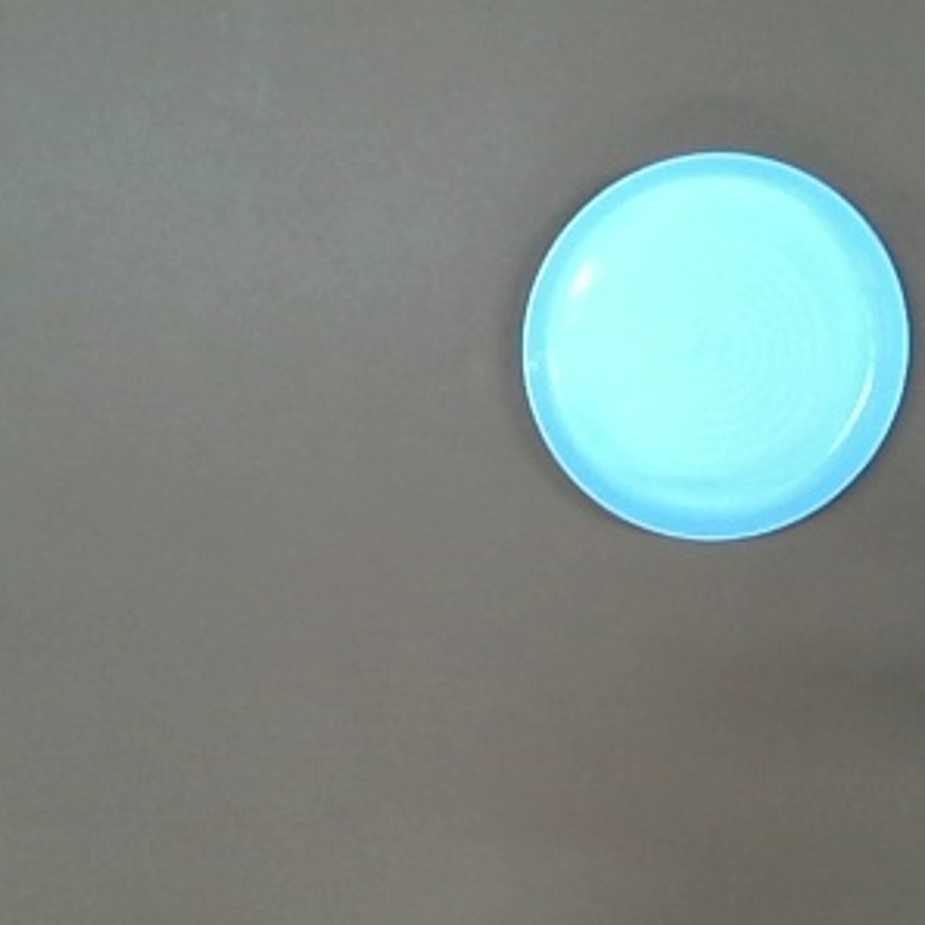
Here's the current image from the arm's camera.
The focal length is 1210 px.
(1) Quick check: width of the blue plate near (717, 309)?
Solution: 18.6 cm
